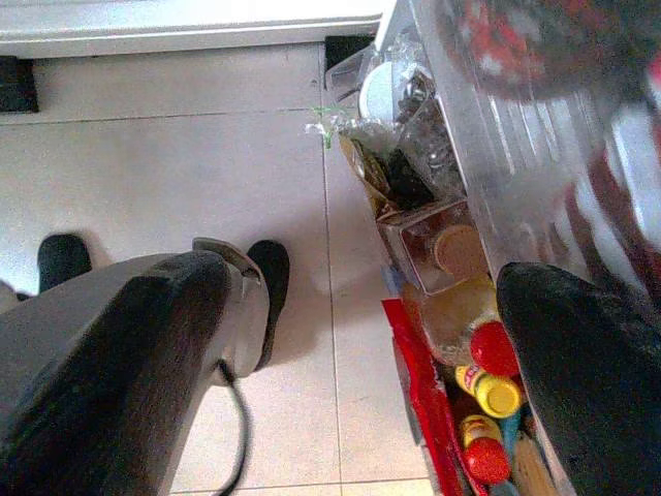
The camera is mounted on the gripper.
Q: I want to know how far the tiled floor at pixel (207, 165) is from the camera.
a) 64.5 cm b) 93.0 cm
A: a
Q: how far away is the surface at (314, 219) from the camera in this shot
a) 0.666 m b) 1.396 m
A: a
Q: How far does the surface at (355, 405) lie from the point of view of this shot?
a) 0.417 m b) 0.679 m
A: b
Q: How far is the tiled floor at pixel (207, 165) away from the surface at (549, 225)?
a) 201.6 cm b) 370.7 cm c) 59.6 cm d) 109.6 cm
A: c
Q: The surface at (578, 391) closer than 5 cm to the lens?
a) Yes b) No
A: b
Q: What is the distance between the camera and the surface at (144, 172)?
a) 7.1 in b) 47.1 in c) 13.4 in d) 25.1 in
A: d
